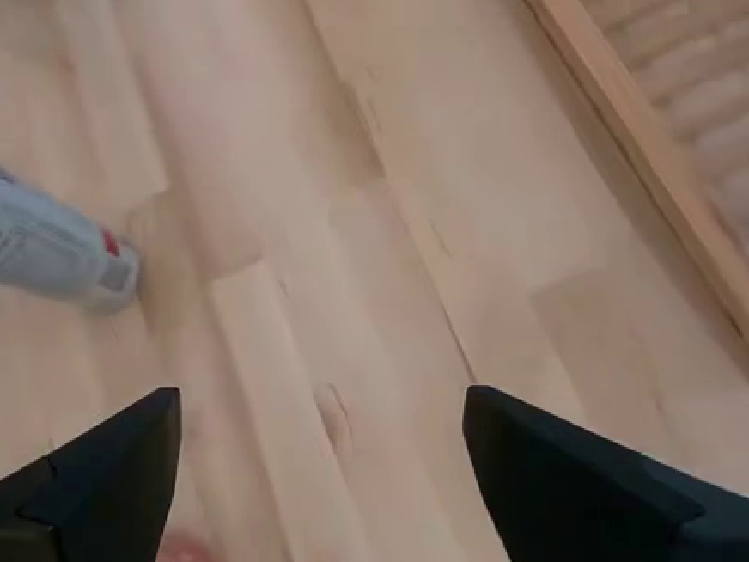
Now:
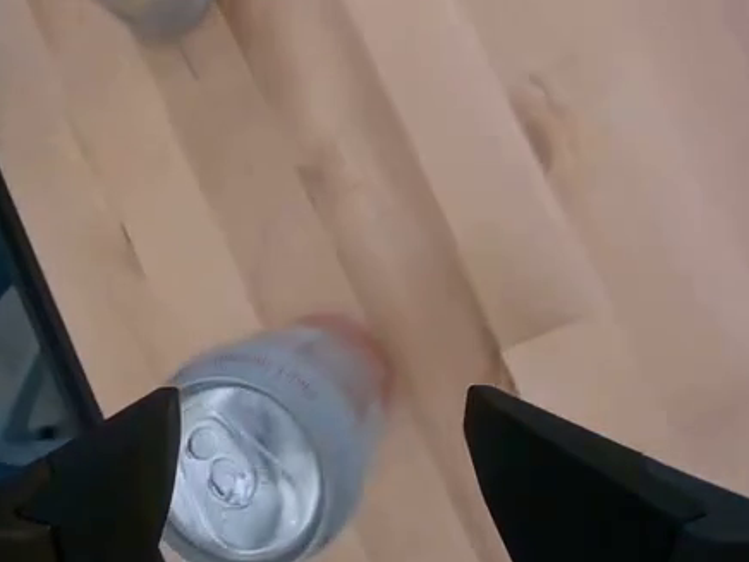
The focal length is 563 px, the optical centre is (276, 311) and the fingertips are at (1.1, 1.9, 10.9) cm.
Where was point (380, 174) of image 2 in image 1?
[231, 436]
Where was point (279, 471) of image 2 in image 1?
out of view
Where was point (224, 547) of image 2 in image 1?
out of view
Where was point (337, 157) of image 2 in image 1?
[205, 419]
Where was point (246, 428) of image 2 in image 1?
out of view
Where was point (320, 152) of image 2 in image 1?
[195, 414]
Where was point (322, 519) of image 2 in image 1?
out of view
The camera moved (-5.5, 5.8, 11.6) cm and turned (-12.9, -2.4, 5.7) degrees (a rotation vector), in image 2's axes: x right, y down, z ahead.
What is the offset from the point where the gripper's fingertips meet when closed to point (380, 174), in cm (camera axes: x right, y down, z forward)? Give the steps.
In image 1: (231, 436)
Lens distortion: small
Corrected for the turn = (231, 436) rotated by (12.9, 2.4, -5.7) degrees = (262, 310)
Disparity in y = 310 - 174 = 136 px
Pixels from centre = 310 - 311 = -1 px
Depth = (focal length * move down - pixels from centre * move ahead) / disparity = (563 * 5.8 - (-1) * 11.6) / 136 = (3265.4 - (-11.6)) / 136 = 3277 / 136 = 24.1 cm
Right of the camera = (x - centre x) * depth / focal length = (380 - 276) * 24.1 / 563 = 4.5 cm
Down from the camera = (y - centre y) * depth / focal length = (174 - 311) * 24.1 / 563 = -5.9 cm
Offset = (right, down, depth) - fingertips = (4.5, -5.9, 24.1) - (1.1, 1.9, 10.9) = (3.4, -7.8, 13.2) cm
Would closing now pinch that exact spot? no
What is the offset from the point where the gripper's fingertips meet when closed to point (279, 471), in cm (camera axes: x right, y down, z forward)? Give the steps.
In image 1: out of view, so can't triangulate
Depth by eye ~ 14.7 cm
Right of the camera = (x - centre x) * depth / focal length = (279 - 276) * 14.7 / 563 = 0.1 cm
Down from the camera = (y - centre y) * depth / focal length = (471 - 311) * 14.7 / 563 = 4.2 cm
Offset = (right, down, depth) - fingertips = (0.1, 4.2, 14.7) - (1.1, 1.9, 10.9) = (-1.0, 2.3, 3.8) cm
Would closing now pinch that exact spot? no
